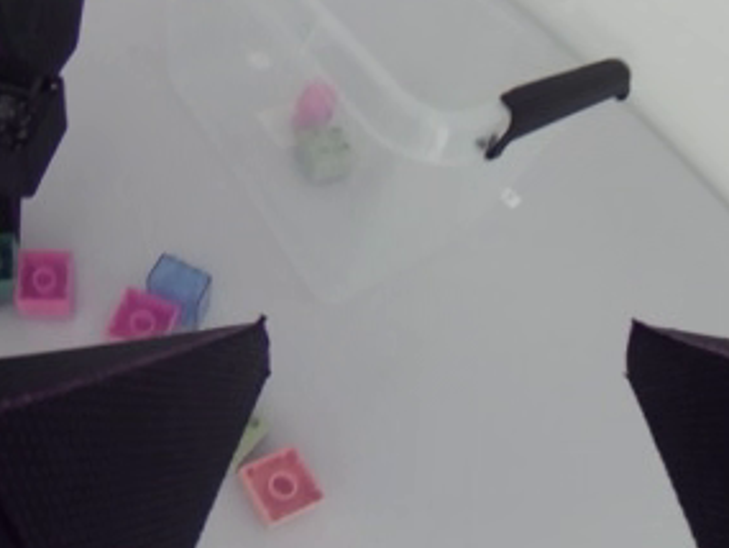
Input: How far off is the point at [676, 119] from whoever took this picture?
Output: The distance between the lens and the point at [676, 119] is 56.8 cm.
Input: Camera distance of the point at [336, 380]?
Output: The distance between the lens and the point at [336, 380] is 32.9 cm.
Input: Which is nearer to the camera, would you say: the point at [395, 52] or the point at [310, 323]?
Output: Of the point at [310, 323] and the point at [395, 52], the one nearer the lens is the point at [310, 323].
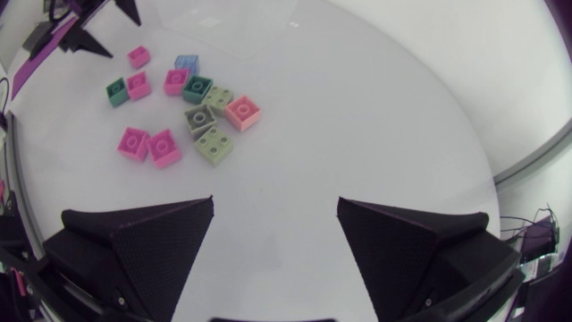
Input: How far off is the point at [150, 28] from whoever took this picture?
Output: The distance between the lens and the point at [150, 28] is 31.2 cm.
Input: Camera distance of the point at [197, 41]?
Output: The distance between the lens and the point at [197, 41] is 30.8 cm.
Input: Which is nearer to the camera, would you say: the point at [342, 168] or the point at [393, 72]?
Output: Of the point at [393, 72] and the point at [342, 168], the one nearer the lens is the point at [342, 168].
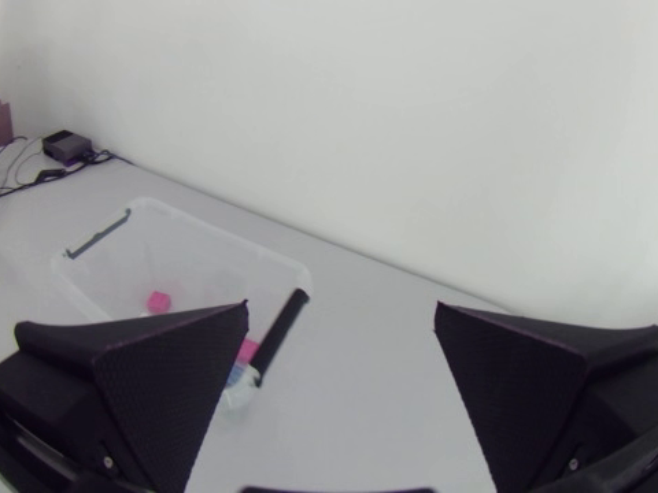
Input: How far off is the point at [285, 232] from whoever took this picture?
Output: The distance between the lens and the point at [285, 232] is 69.9 cm.
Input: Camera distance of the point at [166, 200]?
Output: The distance between the lens and the point at [166, 200] is 69.5 cm.
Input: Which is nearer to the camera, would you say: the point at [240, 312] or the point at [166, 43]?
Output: Of the point at [166, 43] and the point at [240, 312], the one nearer the lens is the point at [240, 312].
